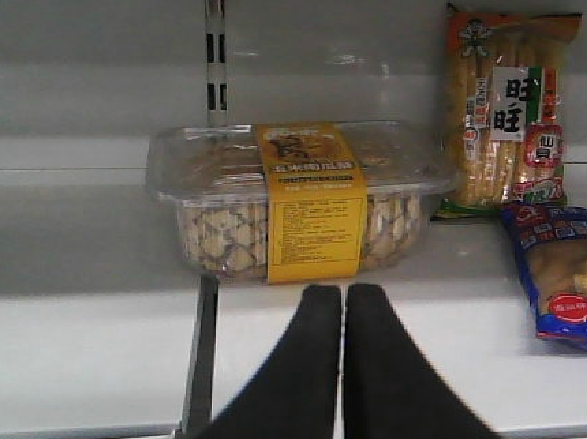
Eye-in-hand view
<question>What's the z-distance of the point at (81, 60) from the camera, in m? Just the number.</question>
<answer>0.657</answer>
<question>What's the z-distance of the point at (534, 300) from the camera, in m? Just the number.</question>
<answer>0.495</answer>
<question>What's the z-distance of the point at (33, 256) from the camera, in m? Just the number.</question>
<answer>0.590</answer>
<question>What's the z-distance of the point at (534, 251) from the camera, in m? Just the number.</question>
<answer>0.545</answer>
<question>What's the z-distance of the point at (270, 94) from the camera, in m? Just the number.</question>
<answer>0.680</answer>
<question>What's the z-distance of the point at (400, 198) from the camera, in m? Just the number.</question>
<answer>0.519</answer>
